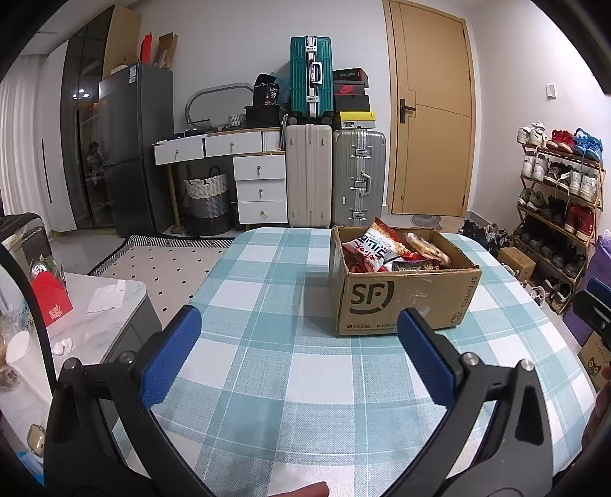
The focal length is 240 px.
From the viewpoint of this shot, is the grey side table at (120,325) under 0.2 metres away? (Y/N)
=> N
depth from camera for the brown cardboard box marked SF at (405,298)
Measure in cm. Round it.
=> I'd say 29 centimetres.
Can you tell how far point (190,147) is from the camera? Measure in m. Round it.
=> The camera is 1.56 metres from point (190,147).
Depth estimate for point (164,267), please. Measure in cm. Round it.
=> Looks like 142 centimetres.
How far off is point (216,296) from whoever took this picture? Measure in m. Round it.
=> Around 0.42 metres.
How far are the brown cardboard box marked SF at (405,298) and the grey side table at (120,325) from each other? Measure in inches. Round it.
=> roughly 25 inches
